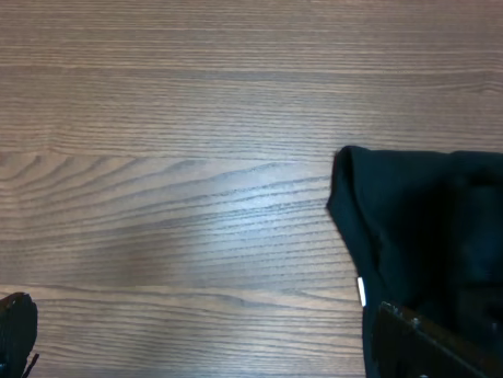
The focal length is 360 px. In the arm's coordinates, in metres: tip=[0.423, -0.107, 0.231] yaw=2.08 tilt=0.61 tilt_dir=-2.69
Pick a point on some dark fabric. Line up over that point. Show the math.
Dark fabric: pixel (444, 216)
Where the gripper would land: (196, 264)
Gap right in the image ≈ 0.232 m
Gap up in the image ≈ 0.046 m
Image right, in the arm's axes = (cos(yaw), sin(yaw)) = (cos(2.08), sin(2.08)) = (-0.487, 0.873)
Image up, in the arm's axes = (-sin(yaw), cos(yaw)) = (-0.873, -0.487)
Move = gap right × image right + gap up × image up = 0.232 × (-0.487, 0.873) + 0.046 × (-0.873, -0.487) = (-0.153, 0.180) m
Target = tip + move = (0.423, -0.107) + (-0.153, 0.180) = (0.270, 0.073) m
Length of the move = √((-0.153)² + 0.180²) = 0.236 m
Lined up before the move (within 0.02 m)? 0.236 ≥ 0.02, so no
